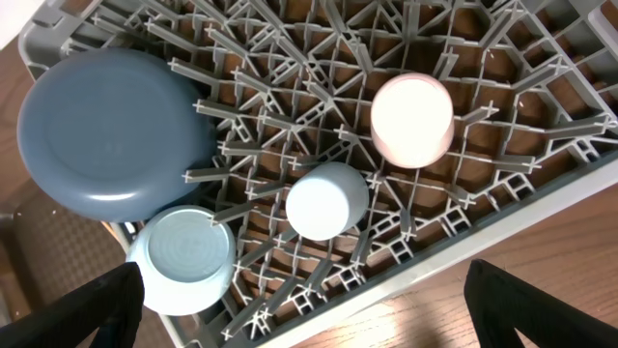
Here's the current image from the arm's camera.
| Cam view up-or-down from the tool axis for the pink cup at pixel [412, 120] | up |
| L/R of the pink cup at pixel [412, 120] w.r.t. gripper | right |
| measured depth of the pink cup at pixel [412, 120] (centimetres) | 22.8 |
